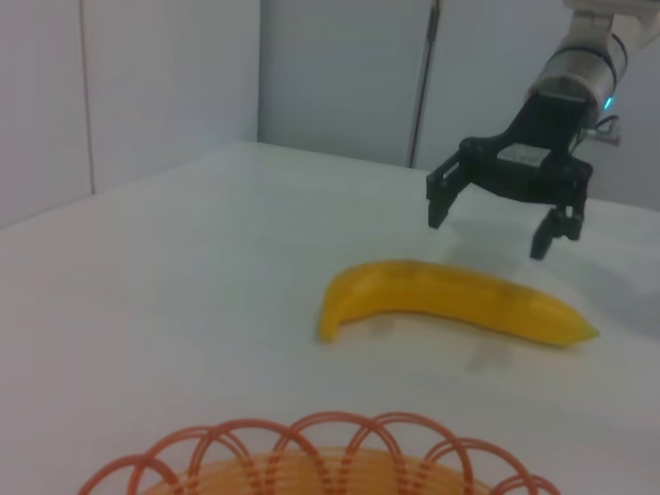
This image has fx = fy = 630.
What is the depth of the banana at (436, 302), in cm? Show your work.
Physical span ≈ 17.0 cm
Opposite edges: (325, 300), (567, 305)
Span in pixels = √((567 − 325)² + (305 − 300)²) = 242 px
Distance = focal length × physical span / span in pixels = 630 × 17.0 / 242 = 44.3 cm
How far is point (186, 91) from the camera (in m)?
0.795
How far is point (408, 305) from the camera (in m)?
0.463
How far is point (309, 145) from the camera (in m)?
1.001
